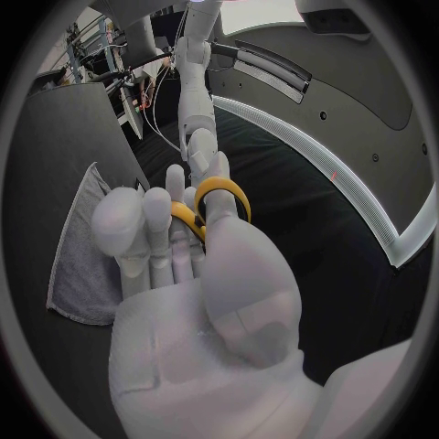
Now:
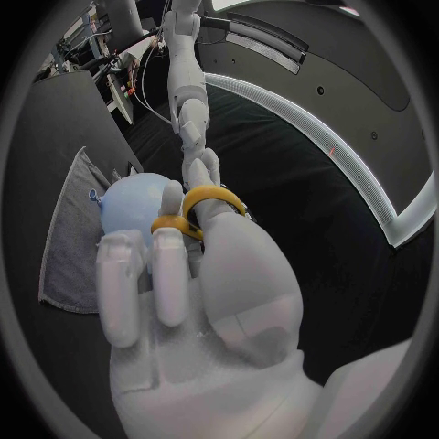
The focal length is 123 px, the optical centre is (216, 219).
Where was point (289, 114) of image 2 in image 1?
[292, 139]
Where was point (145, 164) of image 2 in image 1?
[152, 179]
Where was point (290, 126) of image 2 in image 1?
[293, 151]
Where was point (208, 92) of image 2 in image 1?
[216, 115]
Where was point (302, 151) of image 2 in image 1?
[304, 176]
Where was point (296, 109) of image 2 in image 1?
[300, 134]
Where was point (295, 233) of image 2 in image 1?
[296, 258]
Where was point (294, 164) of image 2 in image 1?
[297, 189]
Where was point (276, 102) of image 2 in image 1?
[280, 127]
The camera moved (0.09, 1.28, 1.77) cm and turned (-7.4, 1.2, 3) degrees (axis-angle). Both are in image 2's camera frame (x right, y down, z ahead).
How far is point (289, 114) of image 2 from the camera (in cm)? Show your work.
Same point in image 1: (292, 139)
Lens distortion: too large to triangulate
Estimated depth ≈ 116.4 cm
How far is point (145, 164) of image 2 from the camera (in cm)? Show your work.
Same point in image 1: (152, 179)
Lens distortion: too large to triangulate
Estimated depth ≈ 126.9 cm
